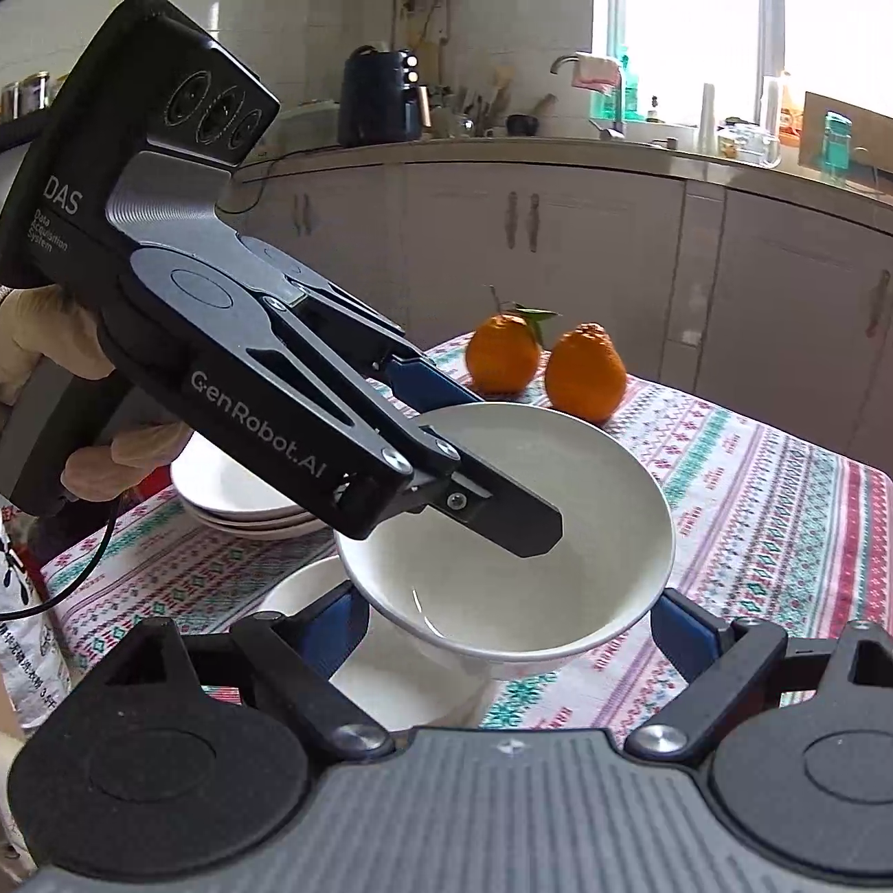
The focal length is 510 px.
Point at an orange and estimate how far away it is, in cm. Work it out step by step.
Pixel: (587, 376)
Opposite edges: (550, 356), (626, 385)
Span in pixels = sqrt((626 - 550)^2 + (385 - 356)^2) = 81 px
Real span ≈ 7.6 cm
Depth = focal length * real span / span in pixels = 510 * 7.6 / 81 = 47.9 cm
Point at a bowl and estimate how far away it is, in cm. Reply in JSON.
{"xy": [477, 608], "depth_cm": 16.4}
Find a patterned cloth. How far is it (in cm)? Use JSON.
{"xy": [786, 528], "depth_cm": 37.7}
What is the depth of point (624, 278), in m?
1.04
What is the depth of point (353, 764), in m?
0.05
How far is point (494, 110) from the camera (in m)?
1.38
